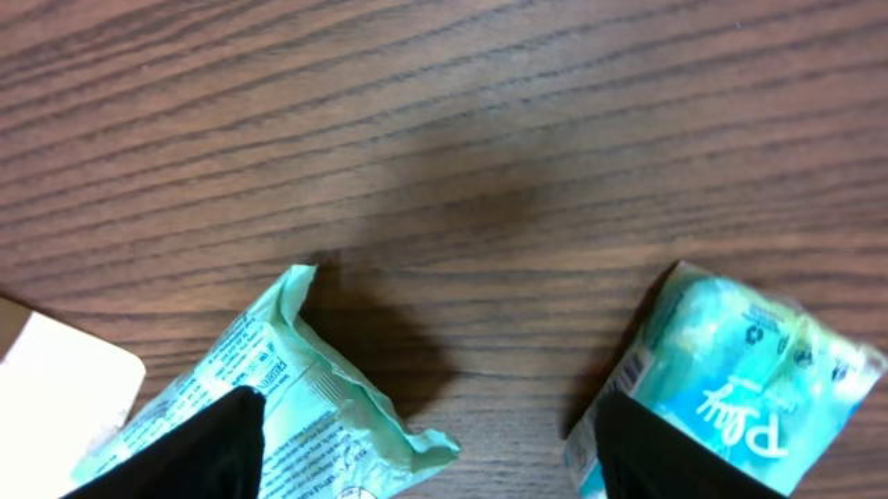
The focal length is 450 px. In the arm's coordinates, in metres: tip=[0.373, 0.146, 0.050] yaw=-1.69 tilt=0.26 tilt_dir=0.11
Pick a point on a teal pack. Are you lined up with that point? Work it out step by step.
Teal pack: at (734, 368)
Spot straight below the gripper: (450, 322)
Gap right in the picture: about 0.077 m
Gap up in the picture: about -0.001 m
Picture right, in the arm's axes = (cos(yaw), sin(yaw)) = (cos(-1.69), sin(-1.69)) = (-0.119, -0.993)
Picture up, in the arm's axes = (-sin(yaw), cos(yaw)) = (0.993, -0.119)
Move = gap right * picture right + gap up * picture up = 0.077 * (-0.119, -0.993) + (-0.001) * (0.993, -0.119) = (-0.010, -0.076) m
Target = tip + move = (0.373, 0.146) + (-0.010, -0.076) = (0.363, 0.070) m
Length of the move = sqrt((-0.010)^2 + (-0.076)^2) = 0.077 m
Lined up (within 0.02 m)? 0.077 >= 0.02, so no
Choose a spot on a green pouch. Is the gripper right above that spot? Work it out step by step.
Green pouch: at (290, 402)
Spot straight below the gripper: (450, 322)
Gap right in the picture: about -0.043 m
Gap up in the picture: about -0.013 m
Picture right, in the arm's axes = (cos(yaw), sin(yaw)) = (cos(-1.69), sin(-1.69)) = (-0.119, -0.993)
Picture up, in the arm's axes = (-sin(yaw), cos(yaw)) = (0.993, -0.119)
Move = gap right * picture right + gap up * picture up = -0.043 * (-0.119, -0.993) + (-0.013) * (0.993, -0.119) = (-0.008, 0.044) m
Target = tip + move = (0.373, 0.146) + (-0.008, 0.044) = (0.365, 0.190) m
Length of the move = sqrt((-0.008)^2 + 0.044^2) = 0.045 m
Lined up (within 0.02 m)? 0.045 >= 0.02, so no
